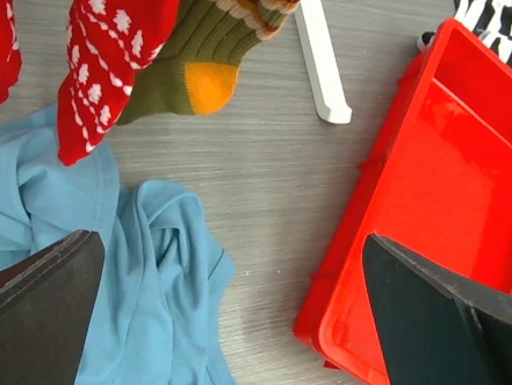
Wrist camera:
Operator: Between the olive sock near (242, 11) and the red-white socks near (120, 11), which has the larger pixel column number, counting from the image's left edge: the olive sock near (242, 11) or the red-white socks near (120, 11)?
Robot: the olive sock
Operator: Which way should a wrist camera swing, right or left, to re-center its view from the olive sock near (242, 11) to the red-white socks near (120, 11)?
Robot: left
